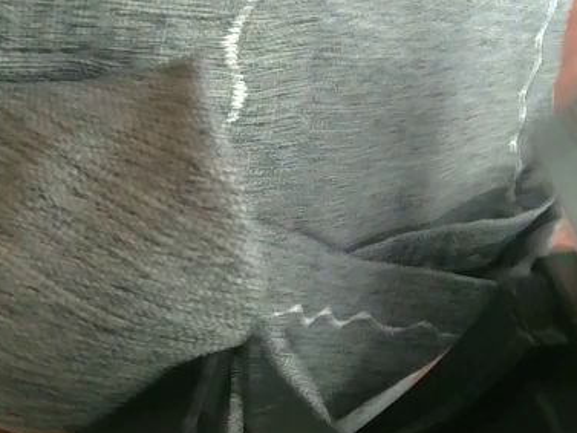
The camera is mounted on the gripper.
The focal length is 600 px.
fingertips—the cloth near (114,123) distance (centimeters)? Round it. approximately 7 cm
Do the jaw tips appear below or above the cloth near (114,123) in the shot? below
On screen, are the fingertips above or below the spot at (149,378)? above
